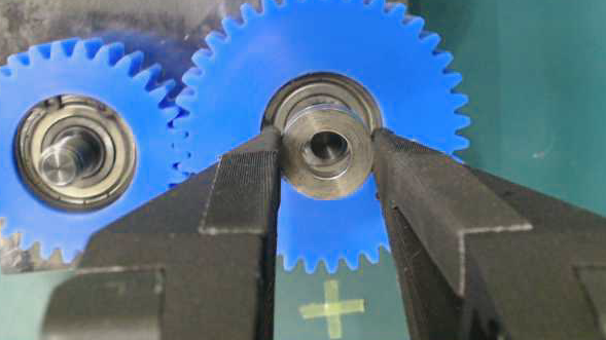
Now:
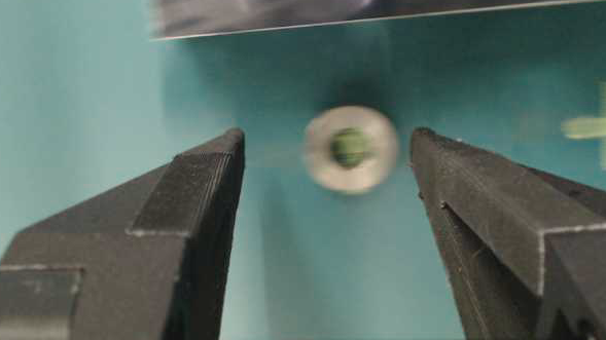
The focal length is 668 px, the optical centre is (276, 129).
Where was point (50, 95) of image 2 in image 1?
out of view
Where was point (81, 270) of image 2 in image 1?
on the gripper
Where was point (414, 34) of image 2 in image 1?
hidden
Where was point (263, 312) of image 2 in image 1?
out of view
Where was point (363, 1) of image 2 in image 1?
hidden
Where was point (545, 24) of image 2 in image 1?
hidden
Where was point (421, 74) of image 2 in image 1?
hidden
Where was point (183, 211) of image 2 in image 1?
on the gripper
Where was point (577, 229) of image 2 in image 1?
on the gripper
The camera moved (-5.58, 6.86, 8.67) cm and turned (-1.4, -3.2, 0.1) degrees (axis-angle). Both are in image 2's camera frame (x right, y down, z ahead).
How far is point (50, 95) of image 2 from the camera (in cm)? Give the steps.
Same point in image 1: out of view, so can't triangulate
Estimated depth ~ 18.6 cm
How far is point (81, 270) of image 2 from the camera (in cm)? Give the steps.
Same point in image 1: it moves with the camera, so can't triangulate
Estimated depth ~ 8.2 cm
